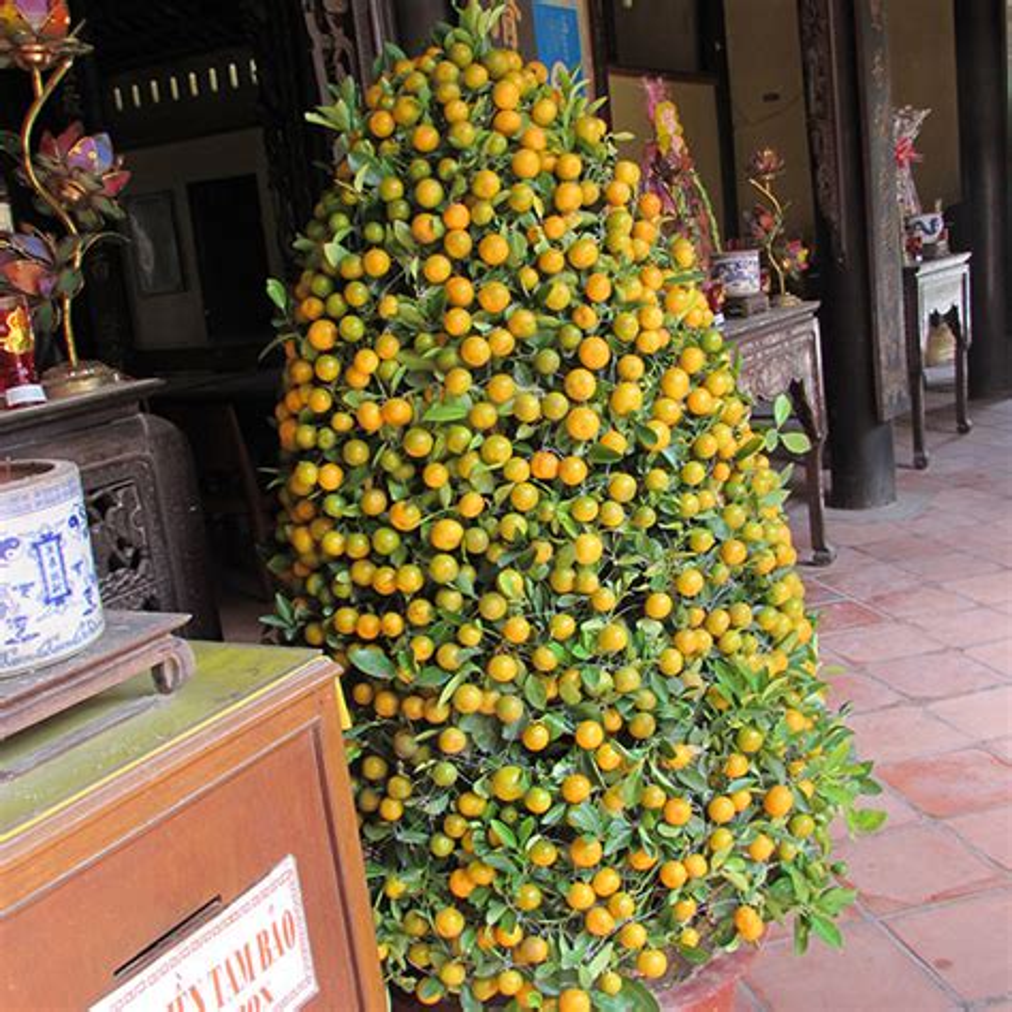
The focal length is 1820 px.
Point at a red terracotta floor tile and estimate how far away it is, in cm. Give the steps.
Pixel: (914, 867)
Edge pixels: (848, 867), (1004, 876)
Span in pixels = √((1004 − 848)² + (876 − 867)²) = 156 px
Actual span ≈ 35.0 cm
Distance from the camera = focal length × actual span / span in pixels = 1820 × 35.0 / 156 = 408.3 cm
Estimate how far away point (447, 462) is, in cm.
325.3
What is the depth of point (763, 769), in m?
3.371
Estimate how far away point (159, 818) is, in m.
2.821
